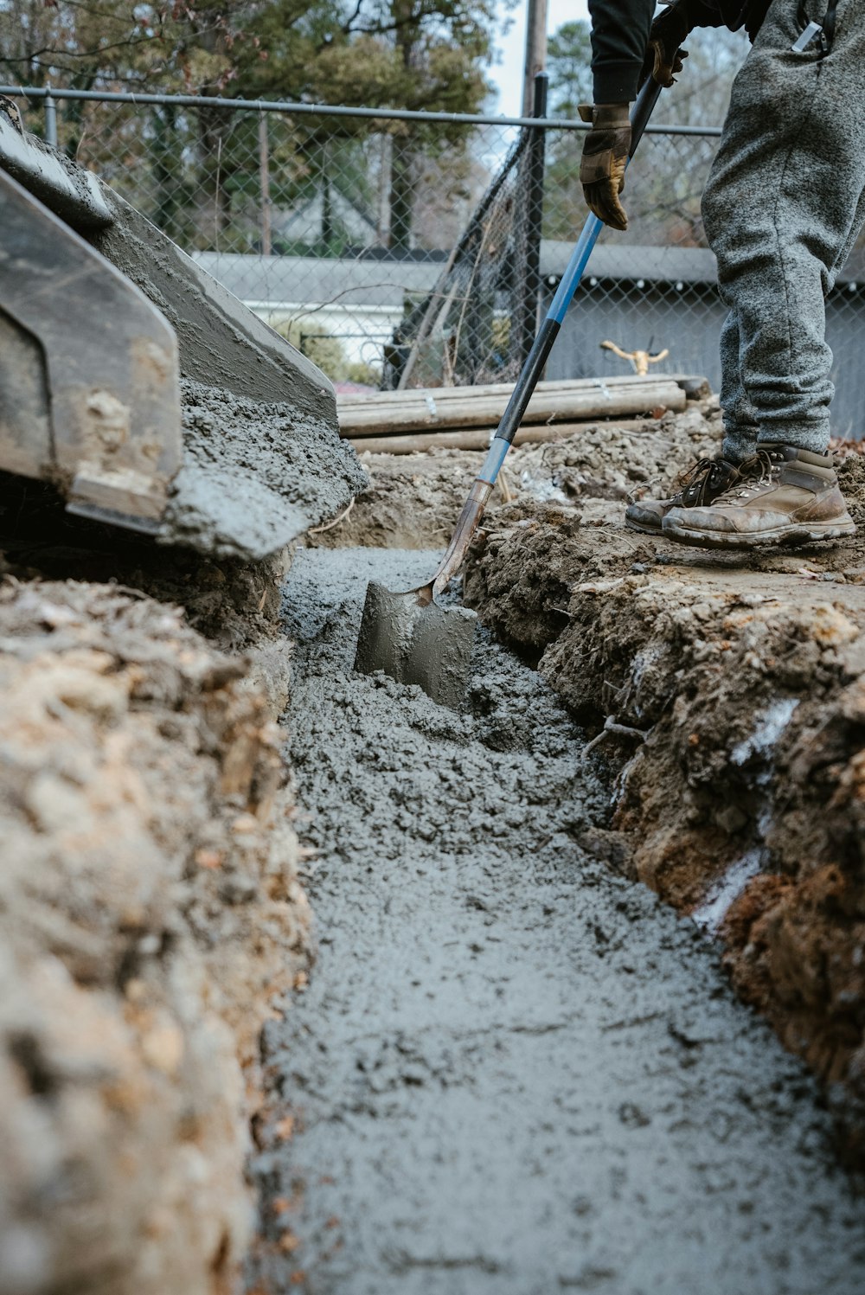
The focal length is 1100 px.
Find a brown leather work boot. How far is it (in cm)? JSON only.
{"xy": [768, 505], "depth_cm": 177.2}
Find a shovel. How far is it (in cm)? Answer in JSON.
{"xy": [417, 612], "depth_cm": 189.3}
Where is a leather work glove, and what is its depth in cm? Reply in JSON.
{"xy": [605, 161], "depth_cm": 181.8}
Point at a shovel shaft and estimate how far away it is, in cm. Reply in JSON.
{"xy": [533, 369], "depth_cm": 208.5}
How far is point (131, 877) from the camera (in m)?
0.94
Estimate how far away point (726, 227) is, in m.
1.78
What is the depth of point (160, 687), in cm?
110.5
